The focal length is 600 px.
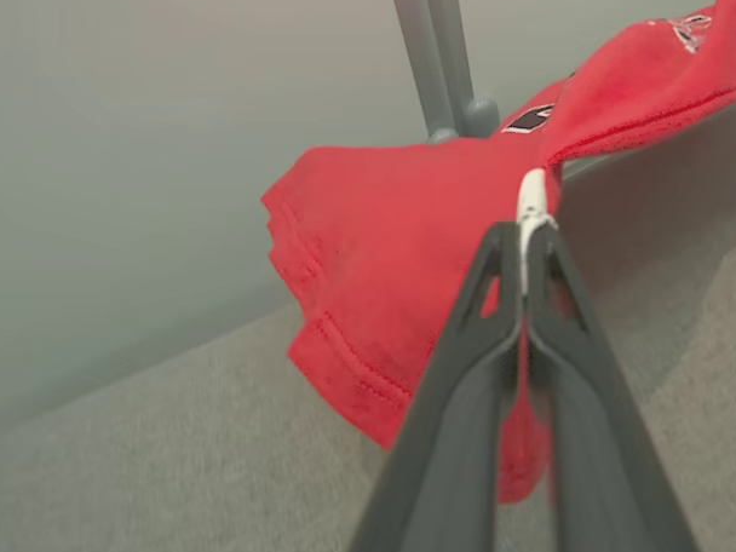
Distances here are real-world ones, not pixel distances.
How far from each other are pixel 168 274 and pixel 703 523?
511 millimetres

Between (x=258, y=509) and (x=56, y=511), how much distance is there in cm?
8.7

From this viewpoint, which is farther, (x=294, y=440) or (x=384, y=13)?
(x=384, y=13)

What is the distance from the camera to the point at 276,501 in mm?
243

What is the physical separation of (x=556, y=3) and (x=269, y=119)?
0.313 metres

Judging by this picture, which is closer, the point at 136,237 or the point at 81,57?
the point at 81,57

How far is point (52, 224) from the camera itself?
0.525 meters

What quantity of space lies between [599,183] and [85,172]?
0.398m

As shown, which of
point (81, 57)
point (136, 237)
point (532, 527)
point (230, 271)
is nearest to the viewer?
point (532, 527)

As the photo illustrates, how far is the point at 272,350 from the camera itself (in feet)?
0.968

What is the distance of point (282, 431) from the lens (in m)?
0.263

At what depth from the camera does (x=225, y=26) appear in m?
0.459

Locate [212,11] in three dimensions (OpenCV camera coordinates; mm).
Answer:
(-114, -196, 449)

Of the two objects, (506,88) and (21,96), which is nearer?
(21,96)

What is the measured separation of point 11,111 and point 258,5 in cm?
18.6

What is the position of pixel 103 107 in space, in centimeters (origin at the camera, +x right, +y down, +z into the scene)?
(-19.3, -12.7, 47.2)

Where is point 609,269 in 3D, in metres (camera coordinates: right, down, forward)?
(0.113, -0.002, 0.263)

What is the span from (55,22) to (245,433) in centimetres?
32.1

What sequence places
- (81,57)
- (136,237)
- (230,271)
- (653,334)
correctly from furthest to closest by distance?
(230,271) > (136,237) > (81,57) > (653,334)

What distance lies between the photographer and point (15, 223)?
0.512 m

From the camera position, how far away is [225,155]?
535mm

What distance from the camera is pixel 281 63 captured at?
1.621 feet

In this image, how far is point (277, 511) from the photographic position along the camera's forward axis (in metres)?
0.240
